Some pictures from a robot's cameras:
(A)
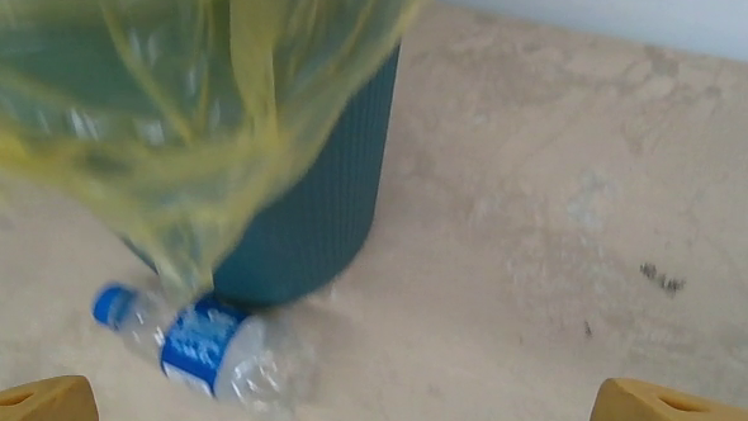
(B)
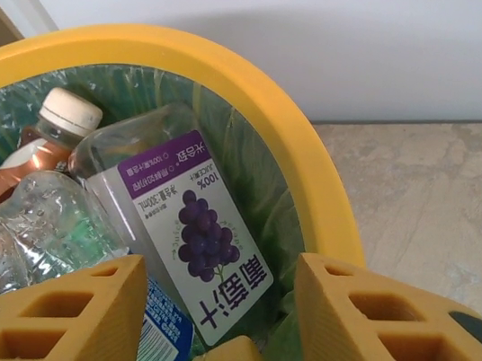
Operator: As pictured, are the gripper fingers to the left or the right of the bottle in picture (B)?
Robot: right
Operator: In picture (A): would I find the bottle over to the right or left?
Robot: left
